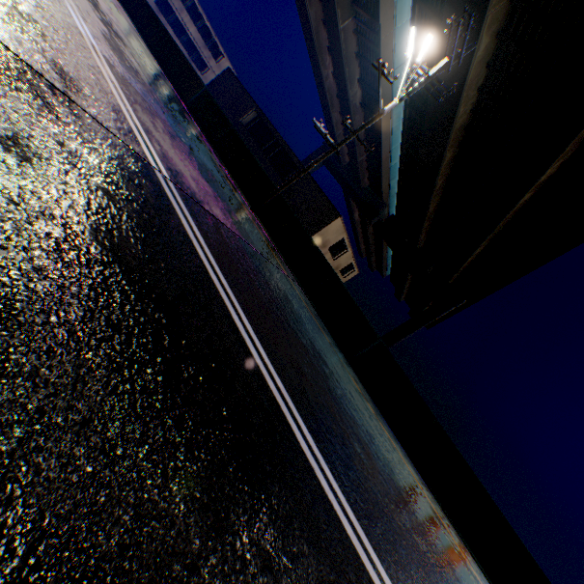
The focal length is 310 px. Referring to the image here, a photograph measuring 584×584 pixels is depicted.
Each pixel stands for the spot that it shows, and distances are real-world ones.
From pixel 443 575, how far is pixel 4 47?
8045 mm

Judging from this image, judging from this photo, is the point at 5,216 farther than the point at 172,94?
No

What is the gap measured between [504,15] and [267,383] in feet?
70.6

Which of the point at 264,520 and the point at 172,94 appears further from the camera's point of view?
the point at 172,94

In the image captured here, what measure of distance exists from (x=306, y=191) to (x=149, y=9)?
13.8 meters

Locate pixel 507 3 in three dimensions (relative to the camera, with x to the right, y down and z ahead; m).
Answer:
(10.03, -13.47, 14.60)

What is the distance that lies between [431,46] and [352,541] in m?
27.1

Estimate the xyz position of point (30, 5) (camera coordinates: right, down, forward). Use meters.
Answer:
(-3.14, -3.44, 3.69)

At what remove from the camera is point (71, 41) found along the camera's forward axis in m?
4.31

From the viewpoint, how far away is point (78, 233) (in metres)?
1.90

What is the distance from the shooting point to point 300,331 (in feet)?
20.7

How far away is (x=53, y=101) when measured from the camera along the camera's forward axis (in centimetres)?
268

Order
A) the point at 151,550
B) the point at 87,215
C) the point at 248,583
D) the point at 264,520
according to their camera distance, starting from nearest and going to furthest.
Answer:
1. the point at 151,550
2. the point at 248,583
3. the point at 264,520
4. the point at 87,215

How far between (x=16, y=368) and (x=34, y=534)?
0.55 meters

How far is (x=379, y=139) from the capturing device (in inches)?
1365

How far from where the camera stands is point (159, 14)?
134 feet

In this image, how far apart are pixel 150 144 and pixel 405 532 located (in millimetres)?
6731

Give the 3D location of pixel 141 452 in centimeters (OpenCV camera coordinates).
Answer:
(-67, 71, 136)

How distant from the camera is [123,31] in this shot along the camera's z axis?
1069 cm

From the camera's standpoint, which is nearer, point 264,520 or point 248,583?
point 248,583

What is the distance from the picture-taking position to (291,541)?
6.30 ft

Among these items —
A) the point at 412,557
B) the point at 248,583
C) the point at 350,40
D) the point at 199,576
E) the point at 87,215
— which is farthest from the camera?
the point at 350,40

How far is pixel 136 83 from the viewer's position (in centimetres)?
685
